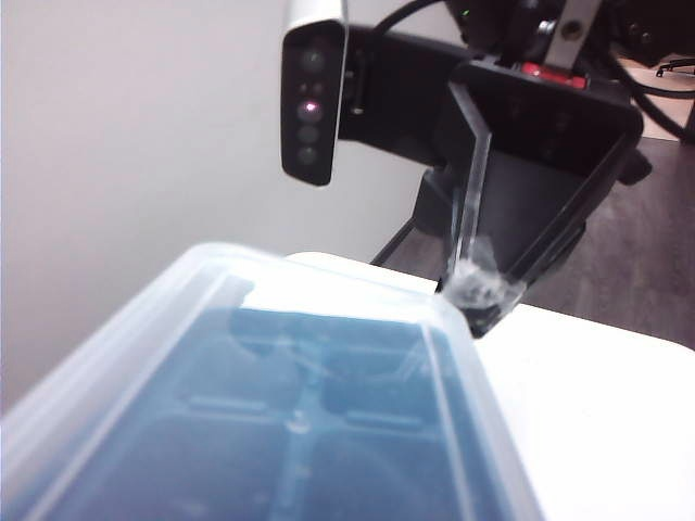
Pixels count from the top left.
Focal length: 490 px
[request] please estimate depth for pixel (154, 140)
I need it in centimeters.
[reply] 77.5 cm
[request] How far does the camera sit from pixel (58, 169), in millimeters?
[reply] 644 mm
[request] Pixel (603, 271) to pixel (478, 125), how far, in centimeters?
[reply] 179.4 cm
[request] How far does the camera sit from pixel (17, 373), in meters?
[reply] 0.651 m
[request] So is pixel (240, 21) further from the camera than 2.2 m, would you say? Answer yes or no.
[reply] no
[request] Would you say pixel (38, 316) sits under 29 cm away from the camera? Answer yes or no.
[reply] no
